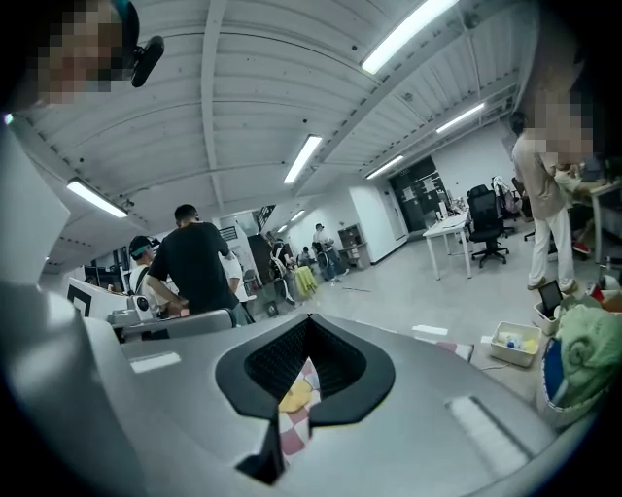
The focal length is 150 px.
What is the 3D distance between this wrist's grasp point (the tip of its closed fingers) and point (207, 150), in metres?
2.228

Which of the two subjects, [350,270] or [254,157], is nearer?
[254,157]

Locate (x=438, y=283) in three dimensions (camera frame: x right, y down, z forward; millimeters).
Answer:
(1867, 597, 1725)

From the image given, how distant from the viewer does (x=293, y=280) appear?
3064mm

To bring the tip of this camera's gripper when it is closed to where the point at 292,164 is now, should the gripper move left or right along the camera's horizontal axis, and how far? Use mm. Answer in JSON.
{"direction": "left", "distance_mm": 321}

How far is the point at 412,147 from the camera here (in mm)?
3175

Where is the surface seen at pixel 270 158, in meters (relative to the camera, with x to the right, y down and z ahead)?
(-0.754, -1.551, 2.408)

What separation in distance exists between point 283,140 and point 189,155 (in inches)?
56.94

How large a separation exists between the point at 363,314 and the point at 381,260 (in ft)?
8.660

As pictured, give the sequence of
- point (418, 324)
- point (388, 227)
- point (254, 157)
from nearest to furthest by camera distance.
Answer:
point (418, 324), point (254, 157), point (388, 227)

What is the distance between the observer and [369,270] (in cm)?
372.5

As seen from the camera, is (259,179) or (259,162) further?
(259,179)

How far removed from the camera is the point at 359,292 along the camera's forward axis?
268.2 cm

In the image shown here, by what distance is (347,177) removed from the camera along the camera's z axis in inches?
164.33

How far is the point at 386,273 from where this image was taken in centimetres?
307.3

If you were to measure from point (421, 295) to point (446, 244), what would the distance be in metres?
1.573

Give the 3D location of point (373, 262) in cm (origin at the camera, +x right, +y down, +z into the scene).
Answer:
(177.9, 55.0, 403.0)

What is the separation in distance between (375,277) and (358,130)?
3.072 metres

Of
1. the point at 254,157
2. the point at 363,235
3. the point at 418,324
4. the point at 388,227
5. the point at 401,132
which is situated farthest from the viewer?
the point at 388,227

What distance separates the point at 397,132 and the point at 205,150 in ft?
12.347

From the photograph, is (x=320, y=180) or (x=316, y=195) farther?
(x=316, y=195)

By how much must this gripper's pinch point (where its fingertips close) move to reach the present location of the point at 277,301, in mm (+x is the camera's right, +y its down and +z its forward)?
(-742, 1204, 2906)

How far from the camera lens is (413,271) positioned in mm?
2557

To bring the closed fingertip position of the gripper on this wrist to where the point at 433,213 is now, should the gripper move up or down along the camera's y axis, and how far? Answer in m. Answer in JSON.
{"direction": "up", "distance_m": 0.640}

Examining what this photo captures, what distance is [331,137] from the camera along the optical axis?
232.4 cm

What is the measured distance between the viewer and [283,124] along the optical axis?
1734 millimetres

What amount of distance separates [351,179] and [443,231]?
3.238 m
